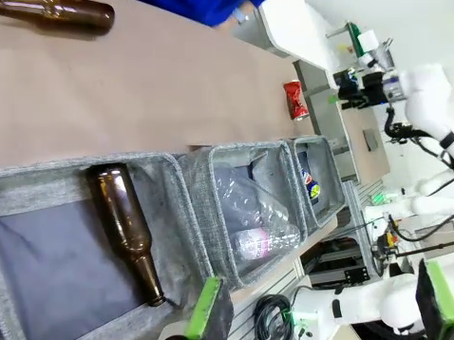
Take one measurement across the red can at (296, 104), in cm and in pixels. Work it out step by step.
Actual size ≈ 12.2 cm
Edges: (290, 82), (301, 119)
Apparent size = sqrt((301 - 290)^2 + (119 - 82)^2) = 39 px
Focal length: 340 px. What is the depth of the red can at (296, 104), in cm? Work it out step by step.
Distance = focal length * actual size / apparent size = 340 * 12.2 / 39 = 106.4 cm
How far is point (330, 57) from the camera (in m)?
1.99
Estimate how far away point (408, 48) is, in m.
3.02
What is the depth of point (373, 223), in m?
2.02
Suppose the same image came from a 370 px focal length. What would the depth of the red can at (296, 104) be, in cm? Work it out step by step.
Distance = focal length * actual size / apparent size = 370 * 12.2 / 39 = 115.7 cm
